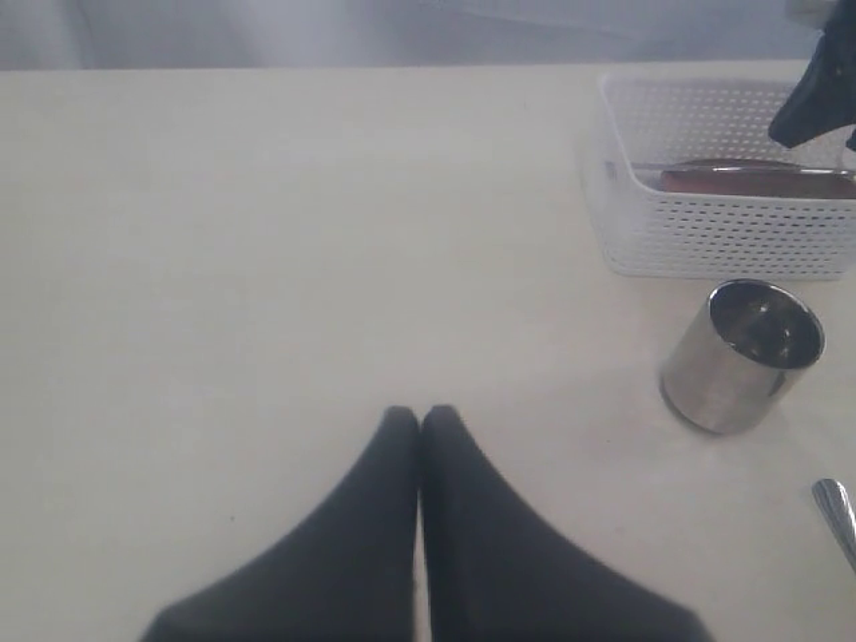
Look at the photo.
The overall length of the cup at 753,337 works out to 3.8 inches.
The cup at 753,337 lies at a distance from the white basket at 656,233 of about 4.0 inches.
